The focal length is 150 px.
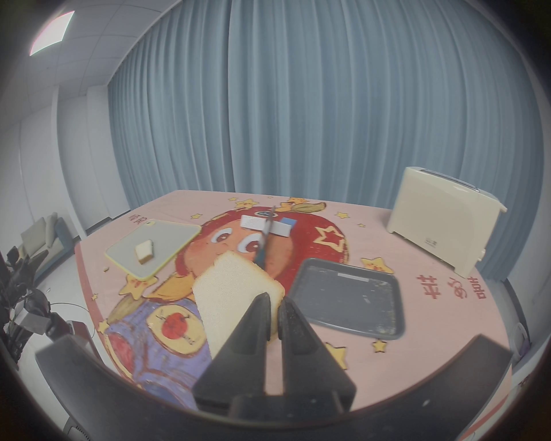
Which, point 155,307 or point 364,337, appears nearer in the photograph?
point 364,337

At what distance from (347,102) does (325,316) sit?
98.2 cm

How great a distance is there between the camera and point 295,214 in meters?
0.412

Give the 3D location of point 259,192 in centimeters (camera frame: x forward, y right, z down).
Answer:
(111.1, -11.8, -20.9)

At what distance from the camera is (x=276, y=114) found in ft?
2.839

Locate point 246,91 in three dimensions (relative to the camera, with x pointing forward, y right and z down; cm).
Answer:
(82.0, -19.7, -89.0)

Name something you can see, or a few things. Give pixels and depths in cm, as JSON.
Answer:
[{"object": "slice", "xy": [230, 298], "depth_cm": 9.2}, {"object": "tray", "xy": [349, 298], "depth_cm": 17.8}]

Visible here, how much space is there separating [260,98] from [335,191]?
0.788 meters

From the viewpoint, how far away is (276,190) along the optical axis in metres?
1.124

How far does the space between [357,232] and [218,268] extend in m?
0.316

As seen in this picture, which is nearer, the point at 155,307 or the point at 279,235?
the point at 155,307

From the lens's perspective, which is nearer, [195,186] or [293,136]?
[293,136]

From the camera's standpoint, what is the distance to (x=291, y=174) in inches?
38.62

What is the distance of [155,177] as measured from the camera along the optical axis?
61.97 inches

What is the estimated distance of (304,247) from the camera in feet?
0.934

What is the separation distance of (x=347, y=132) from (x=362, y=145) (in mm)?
122

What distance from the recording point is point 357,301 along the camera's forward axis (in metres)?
0.171

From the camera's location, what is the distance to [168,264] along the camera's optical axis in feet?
0.808
